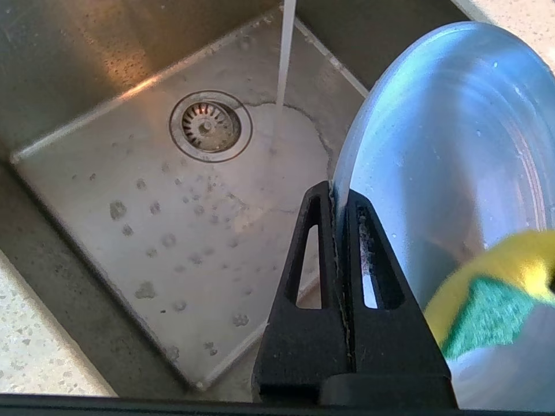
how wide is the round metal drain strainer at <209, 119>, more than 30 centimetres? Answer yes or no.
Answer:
No.
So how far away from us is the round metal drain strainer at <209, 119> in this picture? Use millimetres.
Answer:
I'd estimate 540 millimetres.
